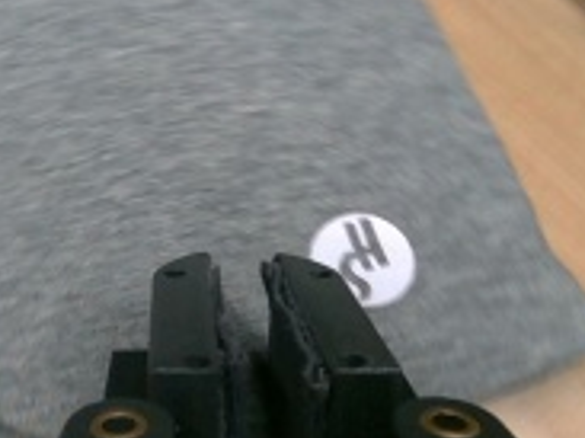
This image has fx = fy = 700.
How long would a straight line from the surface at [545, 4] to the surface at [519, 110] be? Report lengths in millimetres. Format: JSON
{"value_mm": 38}
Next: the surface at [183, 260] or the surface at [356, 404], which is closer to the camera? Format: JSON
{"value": "surface at [356, 404]"}
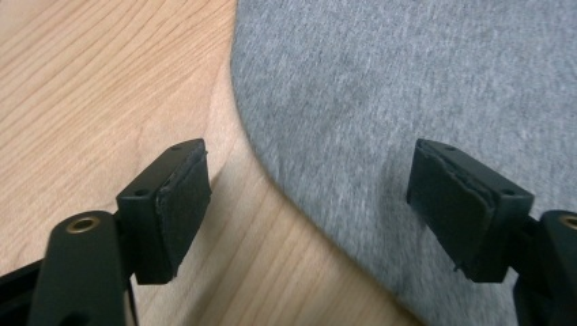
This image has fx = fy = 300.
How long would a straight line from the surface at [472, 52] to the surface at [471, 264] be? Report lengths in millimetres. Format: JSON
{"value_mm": 86}
